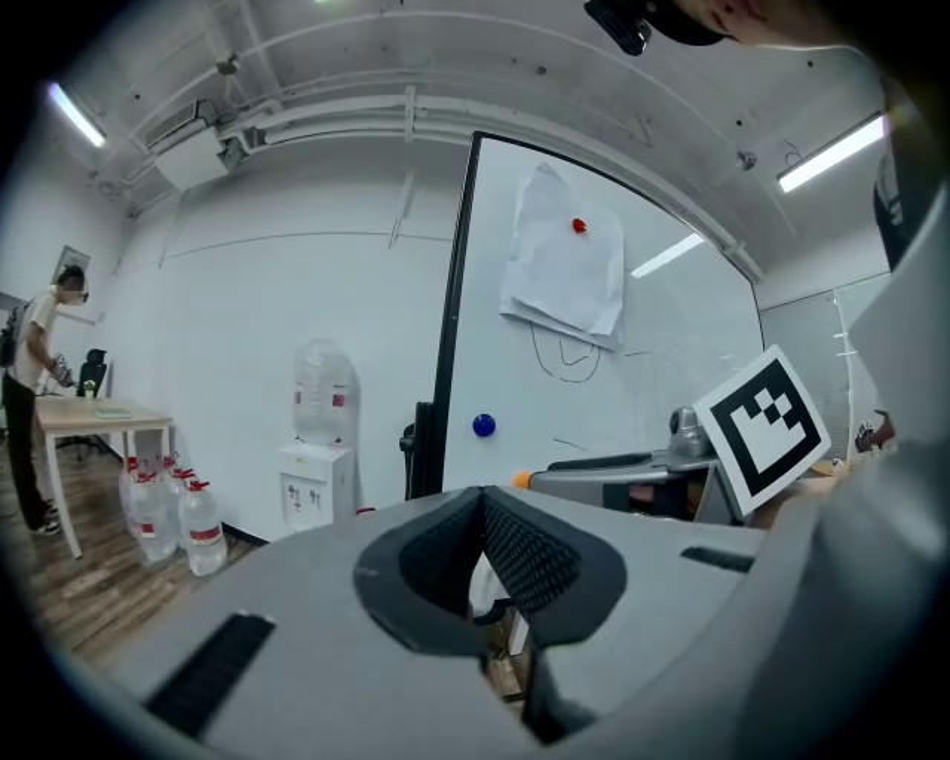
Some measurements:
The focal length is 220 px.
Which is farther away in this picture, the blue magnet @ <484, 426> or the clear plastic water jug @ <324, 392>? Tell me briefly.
The clear plastic water jug, by depth.
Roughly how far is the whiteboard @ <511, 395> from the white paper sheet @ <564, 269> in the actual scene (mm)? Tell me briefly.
approx 224mm
